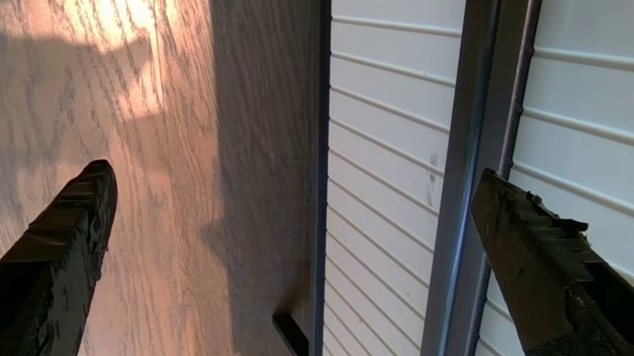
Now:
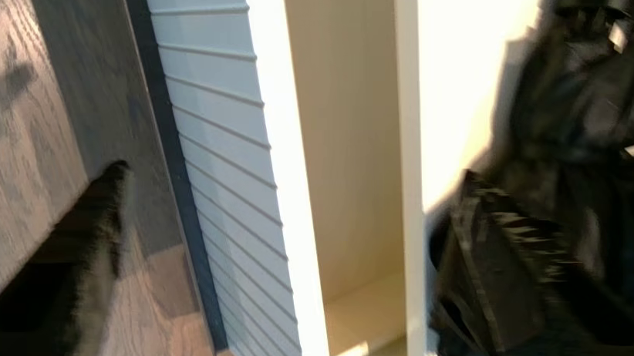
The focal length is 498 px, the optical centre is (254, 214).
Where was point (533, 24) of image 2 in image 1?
out of view
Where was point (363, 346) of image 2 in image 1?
out of view
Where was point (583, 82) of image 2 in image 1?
out of view
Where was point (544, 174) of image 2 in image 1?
out of view
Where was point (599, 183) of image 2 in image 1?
out of view
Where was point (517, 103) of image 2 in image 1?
out of view
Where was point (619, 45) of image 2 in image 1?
out of view
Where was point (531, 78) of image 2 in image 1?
out of view
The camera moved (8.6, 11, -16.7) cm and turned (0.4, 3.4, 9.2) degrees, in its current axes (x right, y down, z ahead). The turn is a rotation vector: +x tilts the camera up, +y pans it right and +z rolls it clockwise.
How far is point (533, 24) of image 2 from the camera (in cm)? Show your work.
Match in image 1: out of view, so can't triangulate
Estimated depth ≈ 28.7 cm
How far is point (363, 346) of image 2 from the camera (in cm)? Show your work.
Match in image 1: out of view, so can't triangulate
Estimated depth ≈ 39.3 cm
